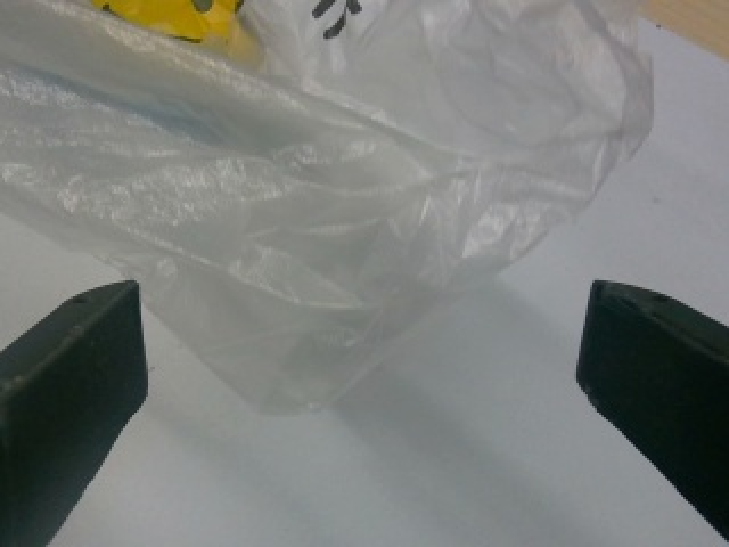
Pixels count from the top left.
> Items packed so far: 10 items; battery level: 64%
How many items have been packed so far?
10 items
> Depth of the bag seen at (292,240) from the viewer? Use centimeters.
Looking through the camera, the bag seen at (292,240) is about 24.7cm away.
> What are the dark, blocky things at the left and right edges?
The gripper's fingers
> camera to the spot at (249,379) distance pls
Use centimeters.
The spot at (249,379) lies at roughly 24.2cm from the camera.
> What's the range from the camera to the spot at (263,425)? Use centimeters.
The spot at (263,425) appears at a camera distance of 23.5cm.
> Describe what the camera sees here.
A crumpled, see-through plastic bag lies on a plain white surface, with something yellow and black showing near the top. Two dark gripper fingers reach in from the left and right edges. A bit of light wood-coloured surface shows in the top right corner.
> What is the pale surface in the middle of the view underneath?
A clear plastic bag
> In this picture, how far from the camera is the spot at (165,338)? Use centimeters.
Along the camera's viewing axis, the spot at (165,338) is 24.7cm out.
